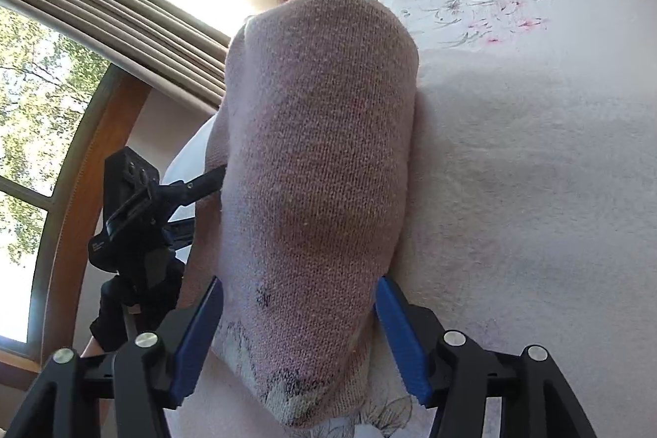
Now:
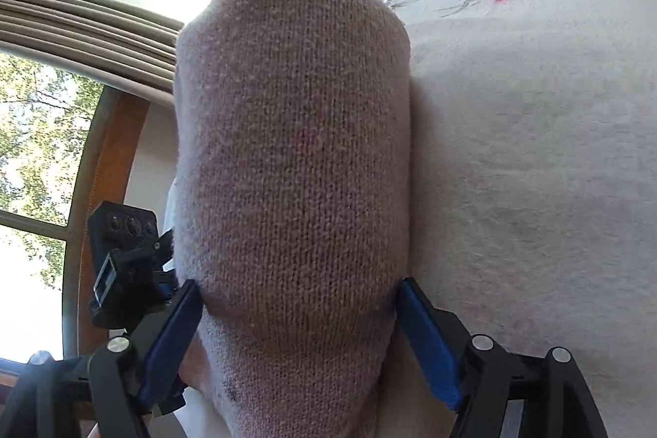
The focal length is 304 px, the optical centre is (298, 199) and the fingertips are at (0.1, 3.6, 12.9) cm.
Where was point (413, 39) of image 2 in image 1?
[421, 60]
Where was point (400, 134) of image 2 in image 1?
[408, 119]
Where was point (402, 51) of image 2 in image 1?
[415, 66]
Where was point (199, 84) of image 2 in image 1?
[279, 56]
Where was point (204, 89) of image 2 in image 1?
[285, 61]
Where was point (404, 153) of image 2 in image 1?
[409, 132]
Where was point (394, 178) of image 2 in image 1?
[402, 145]
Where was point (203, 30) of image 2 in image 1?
[286, 21]
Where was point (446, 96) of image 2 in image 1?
[441, 102]
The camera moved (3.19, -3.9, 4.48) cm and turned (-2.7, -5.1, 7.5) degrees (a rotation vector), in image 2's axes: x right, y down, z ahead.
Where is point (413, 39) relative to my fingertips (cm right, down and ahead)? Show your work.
Match in image 1: (421, 60)
Lens distortion: too large to triangulate
Estimated depth ≈ 15.9 cm
Right of the camera ≈ 7.1 cm
Down from the camera ≈ -9.8 cm
From the fingertips = (right, down, depth) - fingertips = (7.1, -9.8, 15.9) - (0.1, 3.6, 12.9) = (7.0, -13.4, 3.0) cm
Is that point where the fingertips would close? no
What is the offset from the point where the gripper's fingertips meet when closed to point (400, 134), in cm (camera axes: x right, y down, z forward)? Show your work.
Match in image 1: (408, 119)
Lens distortion: too large to triangulate
Estimated depth ≈ 11.7 cm
Right of the camera ≈ 4.2 cm
Down from the camera ≈ -2.6 cm
From the fingertips = (right, down, depth) - fingertips = (4.2, -2.6, 11.7) - (0.1, 3.6, 12.9) = (4.1, -6.2, -1.2) cm
Is that point where the fingertips would close? no
